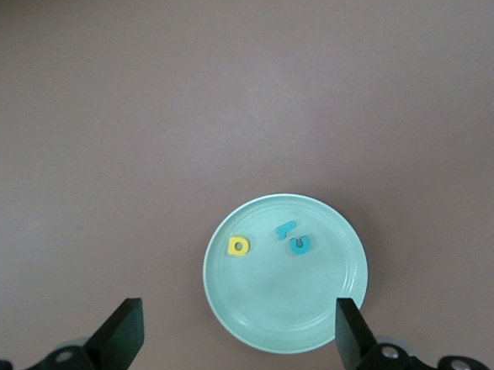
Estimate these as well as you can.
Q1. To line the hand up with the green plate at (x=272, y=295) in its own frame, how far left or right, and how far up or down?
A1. 0.024 m to the right and 0.105 m down.

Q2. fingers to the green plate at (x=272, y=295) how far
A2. Approximately 0.266 m.

